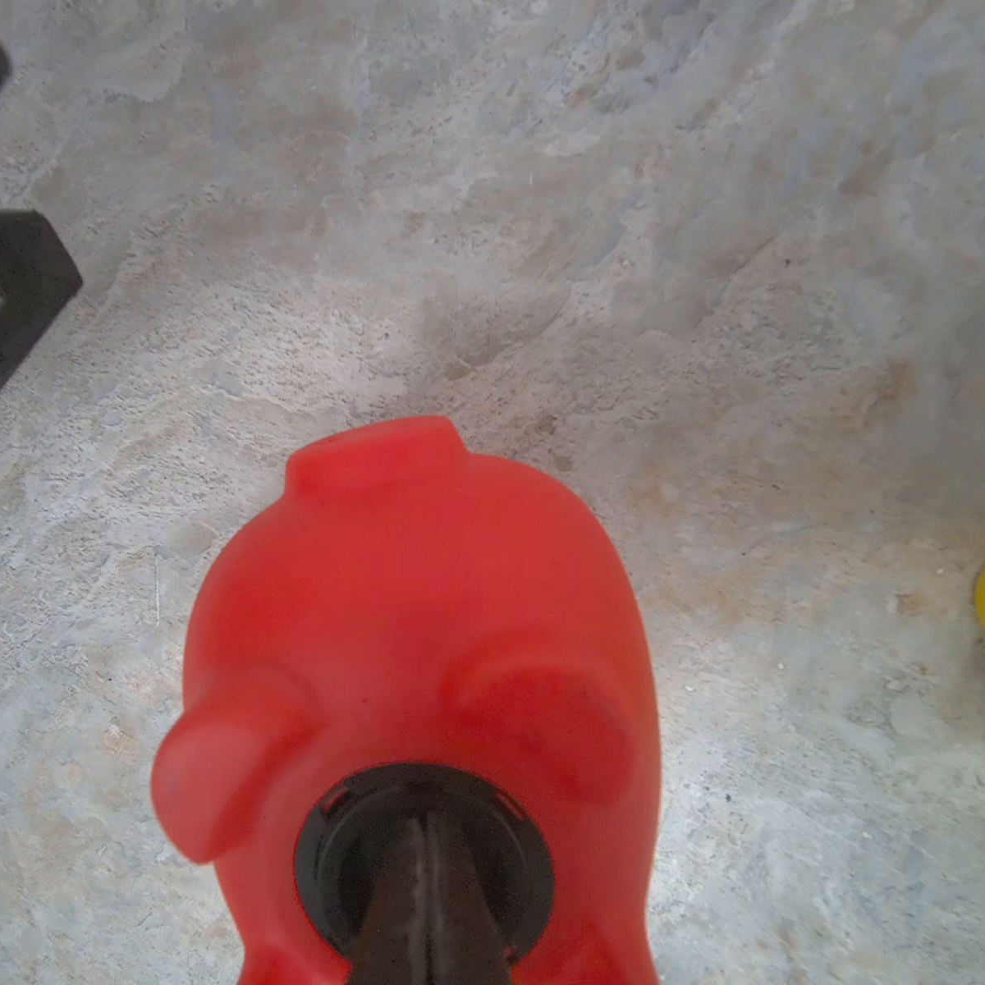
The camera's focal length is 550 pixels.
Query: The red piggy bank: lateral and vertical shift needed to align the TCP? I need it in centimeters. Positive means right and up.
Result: (-0.1, 3.0)
